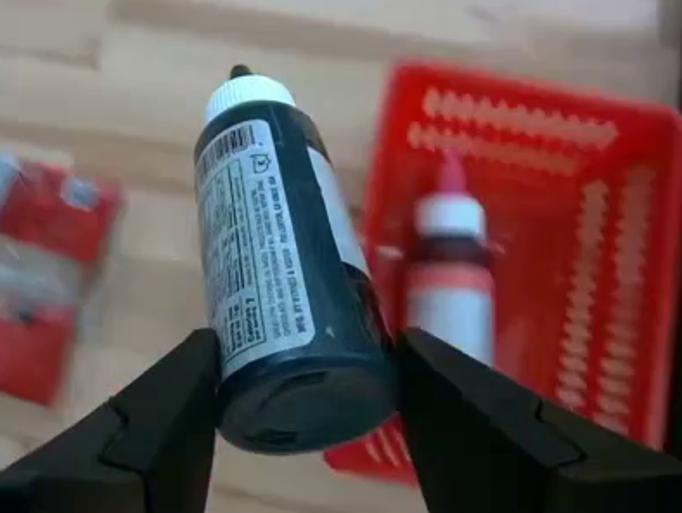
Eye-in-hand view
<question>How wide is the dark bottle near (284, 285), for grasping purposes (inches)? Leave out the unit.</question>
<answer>1.3</answer>
